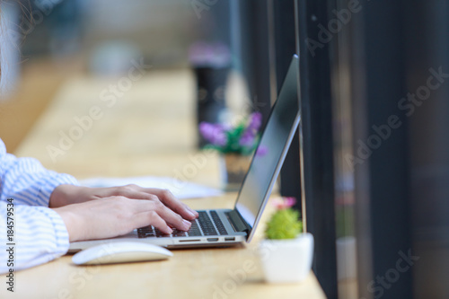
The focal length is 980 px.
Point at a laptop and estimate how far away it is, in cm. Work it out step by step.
Pixel: (249, 189)
Edges: (76, 250), (299, 109)
Size in pixels = √((299 − 76)² + (250 − 109)²) = 264 px
True size ≈ 31.9 cm
Depth = focal length × true size ÷ size in pixels = 980 × 31.9 ÷ 264 = 118.4 cm
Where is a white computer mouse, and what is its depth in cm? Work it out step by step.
Pixel: (120, 253)
Edges: (72, 257), (172, 253)
Size in pixels = √((172 − 72)² + (257 − 253)²) = 100 px
True size ≈ 10.9 cm
Depth = focal length × true size ÷ size in pixels = 980 × 10.9 ÷ 100 = 106.8 cm
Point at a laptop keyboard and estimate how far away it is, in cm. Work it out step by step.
Pixel: (195, 230)
Edges: (137, 234), (222, 224)
Size in pixels = √((222 − 137)² + (234 − 224)²) = 86 px
True size ≈ 10.4 cm
Depth = focal length × true size ÷ size in pixels = 980 × 10.4 ÷ 86 = 118.5 cm
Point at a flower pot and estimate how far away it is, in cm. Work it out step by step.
Pixel: (286, 259)
Edges: (262, 268), (312, 249)
Size in pixels = √((312 − 262)² + (268 − 249)²) = 53 px
True size ≈ 5.2 cm
Depth = focal length × true size ÷ size in pixels = 980 × 5.2 ÷ 53 = 96.2 cm
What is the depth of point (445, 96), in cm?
109.1
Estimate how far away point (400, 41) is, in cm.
116.2
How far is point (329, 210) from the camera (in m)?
1.409
